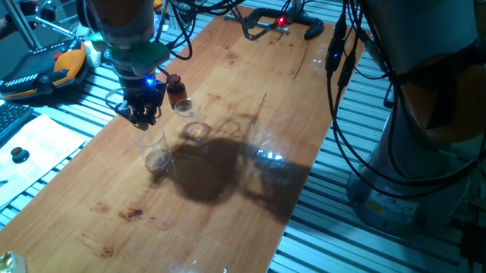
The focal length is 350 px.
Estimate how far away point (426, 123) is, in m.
0.491
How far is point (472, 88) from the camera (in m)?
0.445
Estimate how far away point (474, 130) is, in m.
0.464
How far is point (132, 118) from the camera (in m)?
0.777
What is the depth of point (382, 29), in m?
0.474
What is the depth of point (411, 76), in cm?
47.3
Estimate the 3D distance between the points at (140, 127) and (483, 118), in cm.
66.5
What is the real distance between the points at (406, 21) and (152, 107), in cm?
56.4
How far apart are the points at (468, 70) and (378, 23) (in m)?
0.127
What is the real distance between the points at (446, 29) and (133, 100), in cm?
58.6
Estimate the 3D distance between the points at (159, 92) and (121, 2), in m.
0.281
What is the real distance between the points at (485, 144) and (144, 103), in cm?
63.9
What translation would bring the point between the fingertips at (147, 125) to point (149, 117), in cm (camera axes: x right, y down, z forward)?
0.4, -1.8, -0.2
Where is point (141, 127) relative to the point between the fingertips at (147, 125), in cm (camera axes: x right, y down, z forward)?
-0.7, 0.4, -2.5
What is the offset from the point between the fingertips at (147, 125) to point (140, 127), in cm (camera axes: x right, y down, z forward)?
-0.9, 0.4, -2.7
